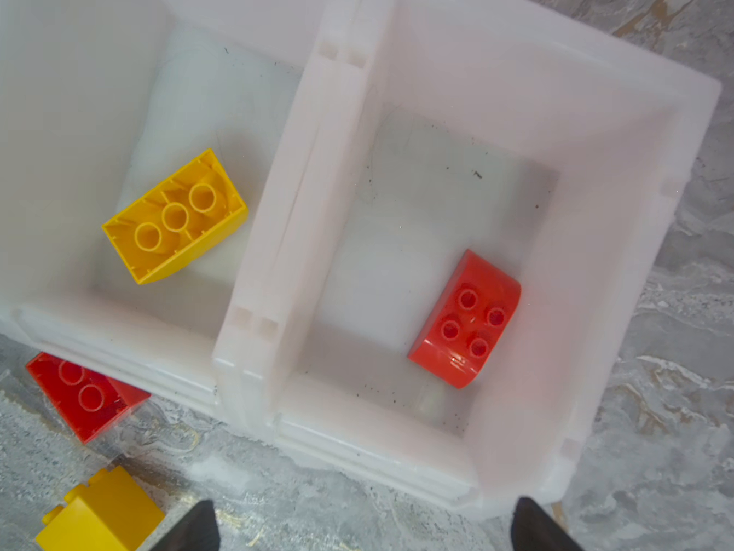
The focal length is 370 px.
Q1. if the hand moves 3 centimetres straight ahead, does it still fall short of the containers located at (266,308)
Return JSON.
A1. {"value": true}

Q2. Would the tool's pointing direction hit within 3 centimetres of the containers located at (266,308)? Return JSON.
A2. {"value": false}

